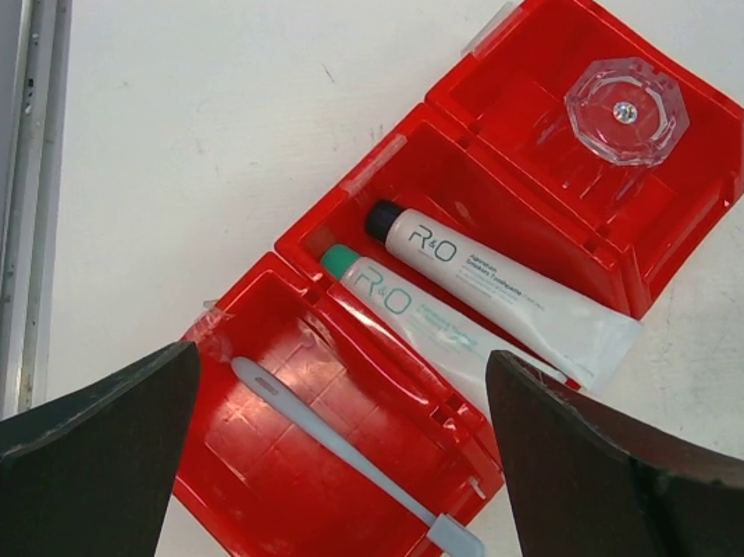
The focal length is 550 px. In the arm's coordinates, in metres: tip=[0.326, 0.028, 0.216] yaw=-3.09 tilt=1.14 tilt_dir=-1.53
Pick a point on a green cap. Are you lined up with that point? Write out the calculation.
Green cap: pixel (338, 259)
Going straight down, the gripper lands at: (351, 405)
Gap right in the picture ≈ -0.008 m
Gap up in the picture ≈ 0.086 m
Picture right, in the arm's axes = (cos(yaw), sin(yaw)) = (cos(-3.09), sin(-3.09)) = (-0.999, -0.052)
Picture up, in the arm's axes = (-sin(yaw), cos(yaw)) = (0.052, -0.999)
Move = gap right × picture right + gap up × picture up = -0.008 × (-0.999, -0.052) + 0.086 × (0.052, -0.999) = (0.012, -0.085) m
Target = tip + move = (0.326, 0.028) + (0.012, -0.085) = (0.338, -0.057) m
Distance to move = √(0.012² + (-0.085)²) = 0.086 m
Lined up (within 0.02 m)? 0.086 ≥ 0.02, so no
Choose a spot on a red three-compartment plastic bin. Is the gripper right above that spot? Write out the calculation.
Red three-compartment plastic bin: pixel (326, 543)
Going straight down, the gripper lands at: (351, 405)
Gap right in the picture ≈ -0.013 m
Gap up in the picture ≈ -0.080 m
Picture right, in the arm's axes = (cos(yaw), sin(yaw)) = (cos(-3.09), sin(-3.09)) = (-0.999, -0.052)
Picture up, in the arm's axes = (-sin(yaw), cos(yaw)) = (0.052, -0.999)
Move = gap right × picture right + gap up × picture up = -0.013 × (-0.999, -0.052) + (-0.080) × (0.052, -0.999) = (0.009, 0.081) m
Target = tip + move = (0.326, 0.028) + (0.009, 0.081) = (0.335, 0.109) m
Distance to move = √(0.009² + 0.081²) = 0.081 m
Lined up (within 0.02 m)? 0.081 ≥ 0.02, so no
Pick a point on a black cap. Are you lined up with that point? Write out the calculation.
Black cap: pixel (384, 213)
Going straight down, the gripper lands at: (351, 405)
Gap right in the picture ≈ 0.020 m
Gap up in the picture ≈ 0.114 m
Picture right, in the arm's axes = (cos(yaw), sin(yaw)) = (cos(-3.09), sin(-3.09)) = (-0.999, -0.052)
Picture up, in the arm's axes = (-sin(yaw), cos(yaw)) = (0.052, -0.999)
Move = gap right × picture right + gap up × picture up = 0.020 × (-0.999, -0.052) + 0.114 × (0.052, -0.999) = (-0.014, -0.115) m
Target = tip + move = (0.326, 0.028) + (-0.014, -0.115) = (0.312, -0.087) m
Distance to move = √((-0.014)² + (-0.115)²) = 0.116 m
Lined up (within 0.02 m)? 0.116 ≥ 0.02, so no
